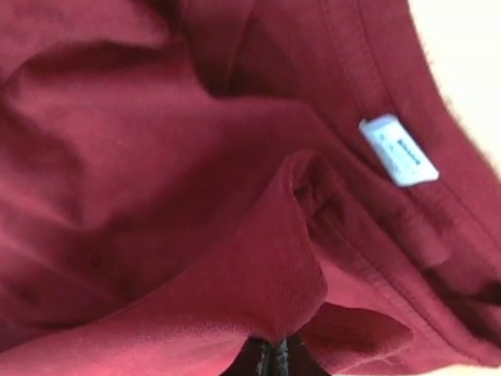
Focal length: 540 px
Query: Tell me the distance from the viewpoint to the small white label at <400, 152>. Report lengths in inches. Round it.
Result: 7 inches
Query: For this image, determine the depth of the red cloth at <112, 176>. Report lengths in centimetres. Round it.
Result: 21 centimetres
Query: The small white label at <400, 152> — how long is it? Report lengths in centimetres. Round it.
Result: 3 centimetres
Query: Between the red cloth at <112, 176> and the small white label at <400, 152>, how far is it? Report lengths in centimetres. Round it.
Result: 11 centimetres
